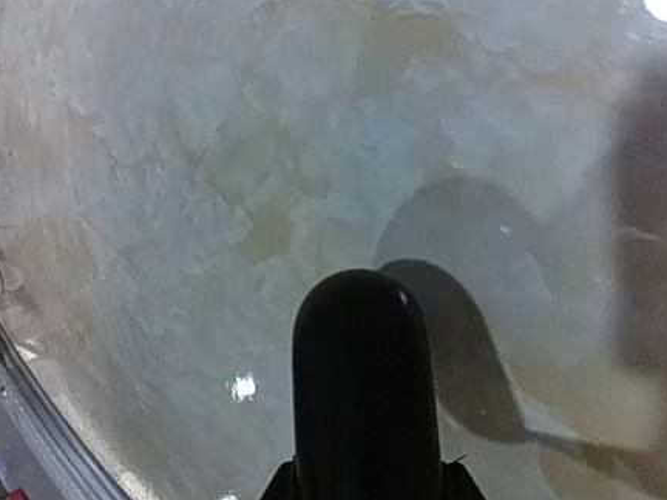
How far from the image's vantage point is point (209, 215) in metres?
0.149

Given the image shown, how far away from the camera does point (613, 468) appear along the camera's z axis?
9.2 cm

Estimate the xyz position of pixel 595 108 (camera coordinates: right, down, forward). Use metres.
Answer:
(0.044, -0.023, 0.079)

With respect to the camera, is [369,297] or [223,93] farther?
[223,93]

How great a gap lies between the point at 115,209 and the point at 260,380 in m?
0.085

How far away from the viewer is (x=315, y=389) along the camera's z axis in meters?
0.081

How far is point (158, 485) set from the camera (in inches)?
9.33

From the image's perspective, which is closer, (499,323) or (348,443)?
(348,443)

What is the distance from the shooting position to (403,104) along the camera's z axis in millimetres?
101

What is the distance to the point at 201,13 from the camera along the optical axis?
131 mm

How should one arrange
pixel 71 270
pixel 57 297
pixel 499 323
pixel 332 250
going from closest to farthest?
pixel 499 323 < pixel 332 250 < pixel 71 270 < pixel 57 297

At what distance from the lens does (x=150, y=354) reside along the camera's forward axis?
0.196 metres

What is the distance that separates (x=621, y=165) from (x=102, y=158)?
0.561 feet

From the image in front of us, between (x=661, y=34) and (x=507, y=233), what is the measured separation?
4.6 centimetres

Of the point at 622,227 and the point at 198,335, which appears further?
the point at 198,335

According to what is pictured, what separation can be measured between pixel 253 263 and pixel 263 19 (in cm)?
6.3

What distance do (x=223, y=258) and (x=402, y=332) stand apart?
0.080 meters

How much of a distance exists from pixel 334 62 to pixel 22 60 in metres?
0.198

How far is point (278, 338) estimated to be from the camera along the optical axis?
0.144 m

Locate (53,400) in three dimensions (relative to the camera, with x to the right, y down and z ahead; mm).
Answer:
(-191, 104, 316)

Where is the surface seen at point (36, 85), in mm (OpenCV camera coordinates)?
(-141, -74, 212)

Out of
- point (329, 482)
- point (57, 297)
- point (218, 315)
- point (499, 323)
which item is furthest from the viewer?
point (57, 297)

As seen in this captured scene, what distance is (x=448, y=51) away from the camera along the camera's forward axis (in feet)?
0.302
